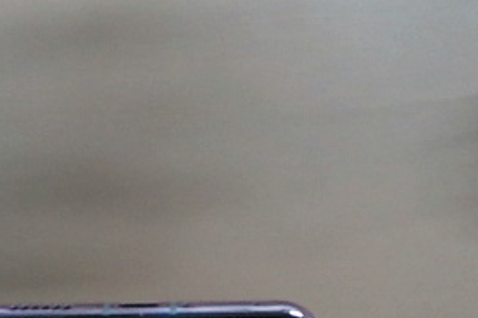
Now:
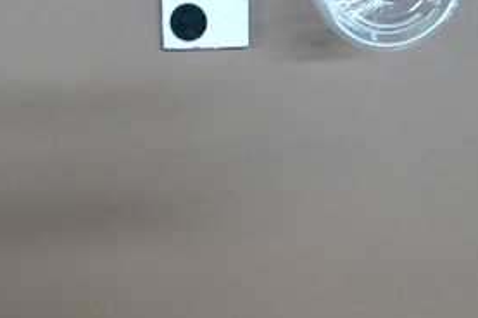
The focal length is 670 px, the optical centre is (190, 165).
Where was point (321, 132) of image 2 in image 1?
out of view
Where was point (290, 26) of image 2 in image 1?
out of view
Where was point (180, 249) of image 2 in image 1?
out of view
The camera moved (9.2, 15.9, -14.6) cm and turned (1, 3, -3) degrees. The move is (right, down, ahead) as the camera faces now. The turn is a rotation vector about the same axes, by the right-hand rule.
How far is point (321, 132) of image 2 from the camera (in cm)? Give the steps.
Same point in image 1: out of view, so can't triangulate
Depth ≈ 60.5 cm
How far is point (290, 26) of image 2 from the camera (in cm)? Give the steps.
Same point in image 1: out of view, so can't triangulate
Depth ≈ 58.1 cm
